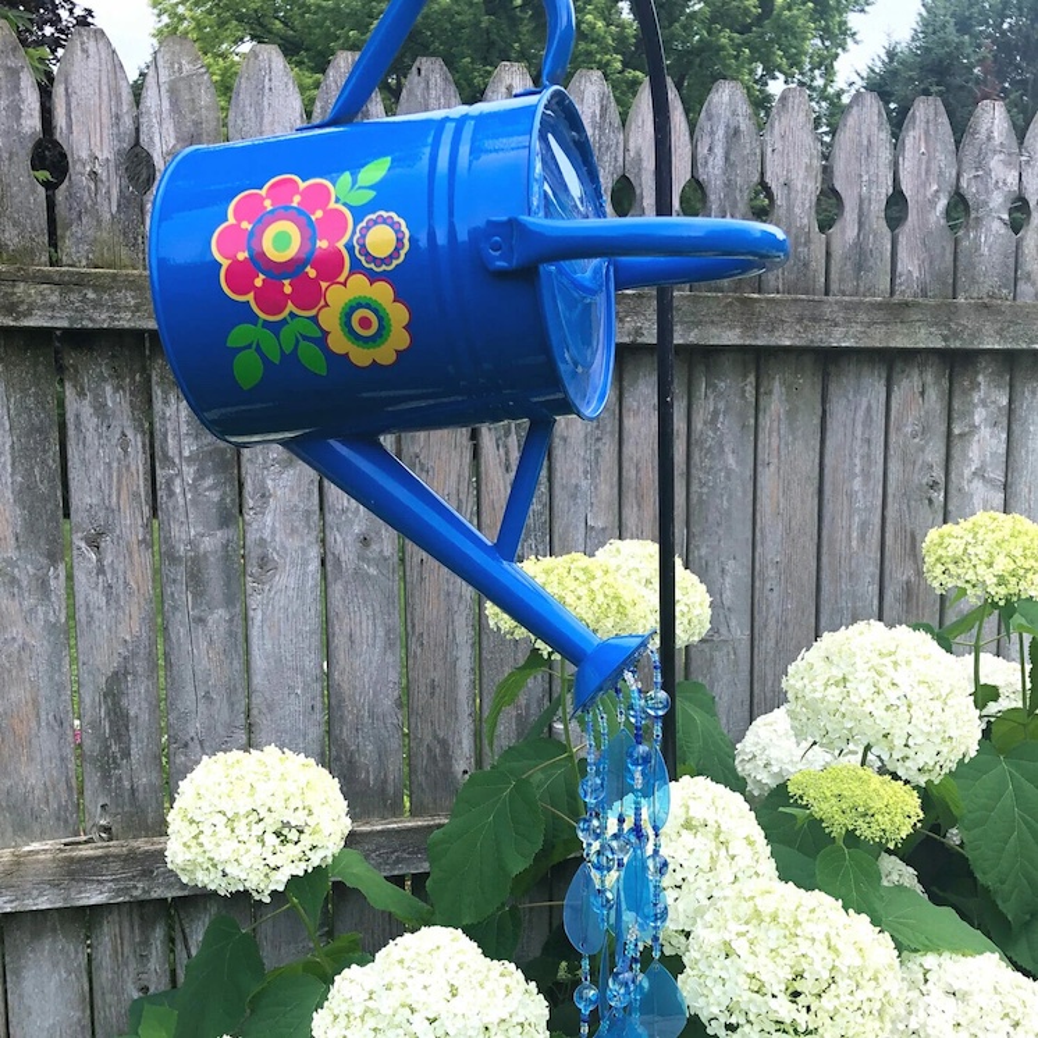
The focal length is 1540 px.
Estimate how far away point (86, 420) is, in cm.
149.4
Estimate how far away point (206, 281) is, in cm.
82.7
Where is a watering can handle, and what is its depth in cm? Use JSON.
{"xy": [635, 241], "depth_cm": 75.0}
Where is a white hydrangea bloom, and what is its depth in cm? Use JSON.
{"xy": [433, 994], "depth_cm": 100.6}
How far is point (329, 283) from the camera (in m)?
0.82
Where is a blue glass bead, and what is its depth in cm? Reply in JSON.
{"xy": [583, 913], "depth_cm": 94.1}
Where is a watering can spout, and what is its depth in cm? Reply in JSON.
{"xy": [475, 547], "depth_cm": 85.3}
